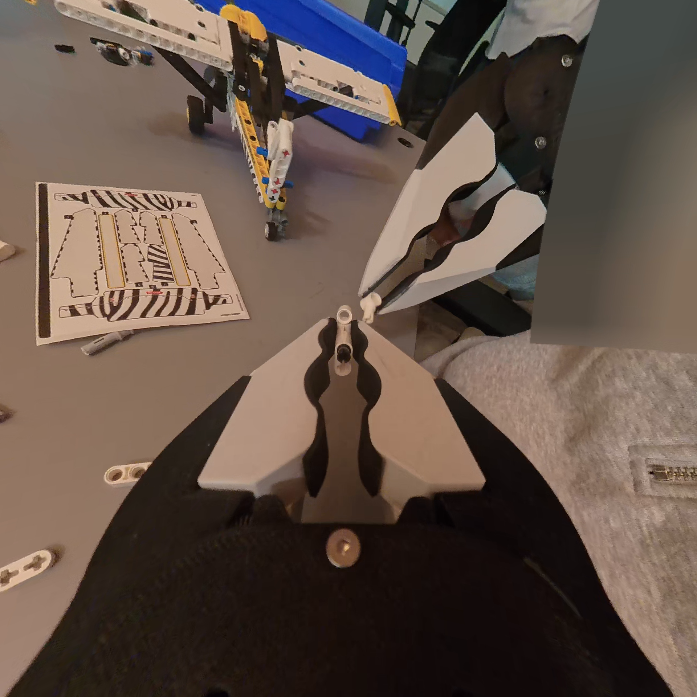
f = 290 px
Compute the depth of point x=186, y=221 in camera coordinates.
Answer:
23.4 centimeters
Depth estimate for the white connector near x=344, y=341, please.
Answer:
13.0 centimeters
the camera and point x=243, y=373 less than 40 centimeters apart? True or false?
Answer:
True
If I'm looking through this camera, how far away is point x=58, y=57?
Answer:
30.1 centimeters
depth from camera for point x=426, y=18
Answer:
355.3 centimeters
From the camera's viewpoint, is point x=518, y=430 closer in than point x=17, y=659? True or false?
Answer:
False
